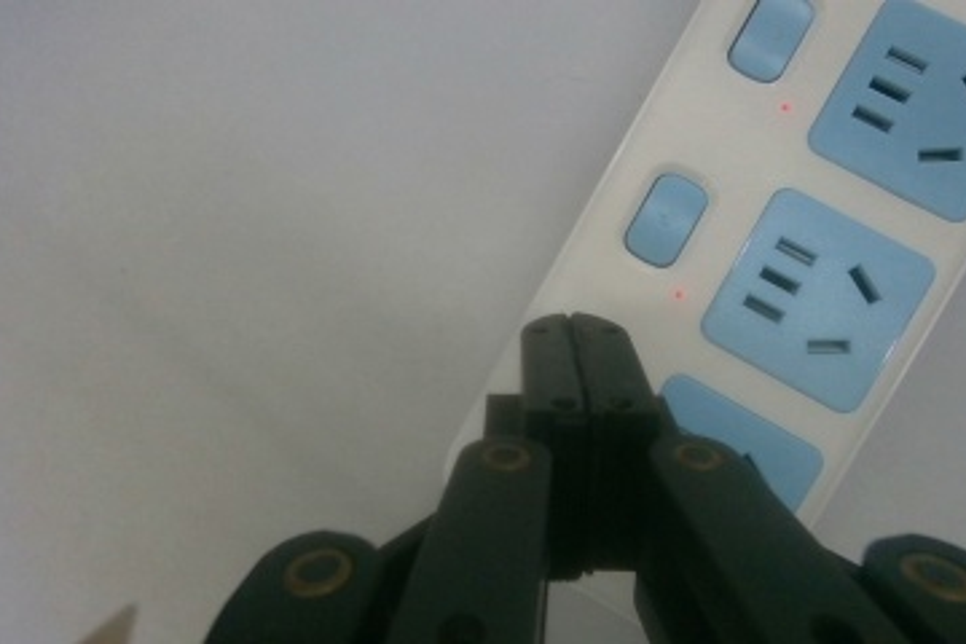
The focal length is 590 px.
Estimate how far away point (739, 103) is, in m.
0.117
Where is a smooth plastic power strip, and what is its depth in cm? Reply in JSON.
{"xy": [809, 242], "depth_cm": 11.4}
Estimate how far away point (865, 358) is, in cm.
11.3
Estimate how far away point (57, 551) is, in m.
0.165
